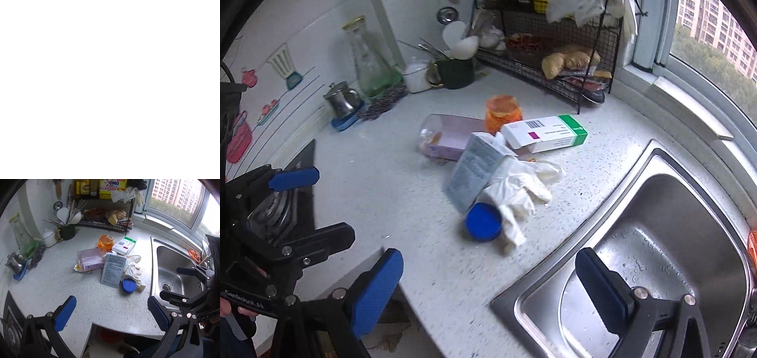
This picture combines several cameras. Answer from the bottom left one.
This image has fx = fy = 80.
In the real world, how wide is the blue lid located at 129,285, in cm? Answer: 4.8 cm
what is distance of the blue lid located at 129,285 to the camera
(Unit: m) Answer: 0.249 m
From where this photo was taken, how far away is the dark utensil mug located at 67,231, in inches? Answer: 13.2 in
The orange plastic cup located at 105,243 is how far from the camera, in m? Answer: 0.288 m
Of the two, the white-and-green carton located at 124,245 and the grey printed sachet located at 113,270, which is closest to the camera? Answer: the grey printed sachet
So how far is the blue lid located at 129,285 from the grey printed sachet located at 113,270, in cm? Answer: 6.7 cm
